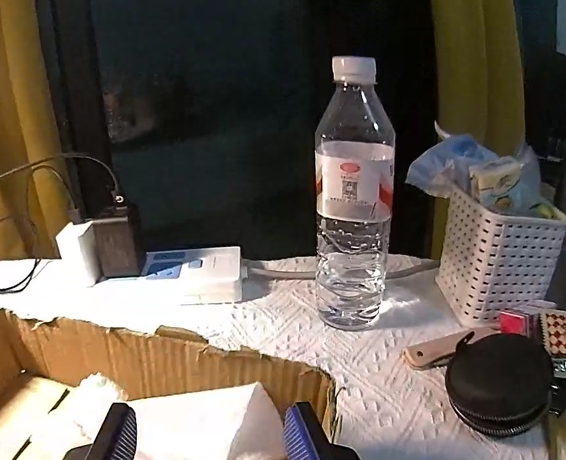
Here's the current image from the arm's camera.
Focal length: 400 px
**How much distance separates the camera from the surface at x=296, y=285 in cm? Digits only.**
41.0

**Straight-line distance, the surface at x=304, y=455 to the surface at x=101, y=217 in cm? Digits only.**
32.3

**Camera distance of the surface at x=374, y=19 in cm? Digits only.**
78.6

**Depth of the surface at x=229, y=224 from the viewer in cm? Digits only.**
87.0

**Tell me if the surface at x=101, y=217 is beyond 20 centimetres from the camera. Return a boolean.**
True

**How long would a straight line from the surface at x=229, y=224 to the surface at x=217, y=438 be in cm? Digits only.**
70.1

